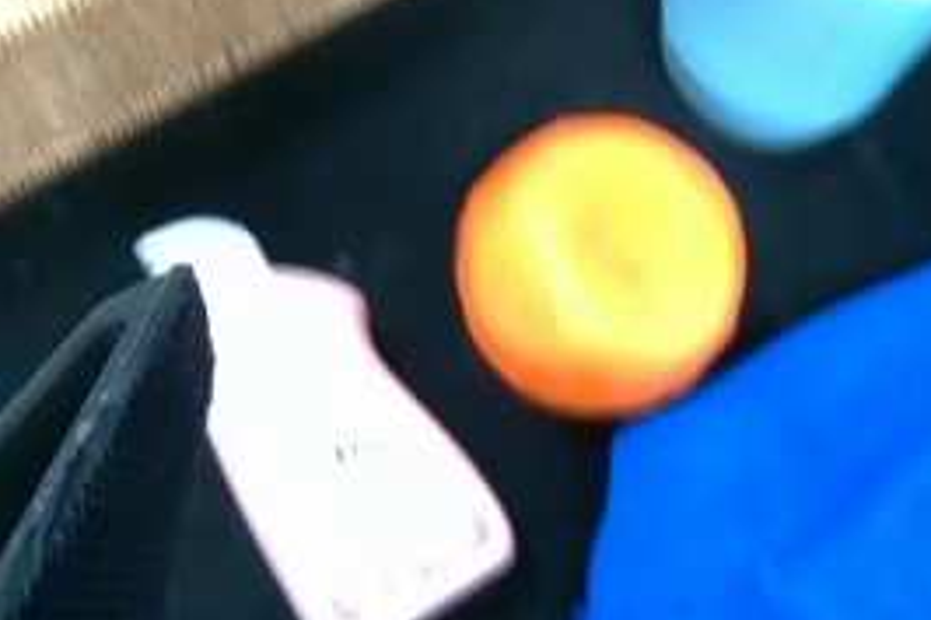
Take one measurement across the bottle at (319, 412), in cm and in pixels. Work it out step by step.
Real size ≈ 4.7 cm
Endpoints: (220, 470), (393, 371)
Size in pixels = sqrt((393 - 220)^2 + (470 - 371)^2) = 199 px
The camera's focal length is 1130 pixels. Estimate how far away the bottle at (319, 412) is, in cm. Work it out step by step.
Distance = focal length * real size / size in pixels = 1130 * 4.7 / 199 = 26.7 cm
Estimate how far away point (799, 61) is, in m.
0.301
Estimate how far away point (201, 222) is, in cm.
30.8
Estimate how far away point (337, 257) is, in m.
0.311
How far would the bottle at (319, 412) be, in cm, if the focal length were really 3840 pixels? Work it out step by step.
Distance = focal length * real size / size in pixels = 3840 * 4.7 / 199 = 90.7 cm
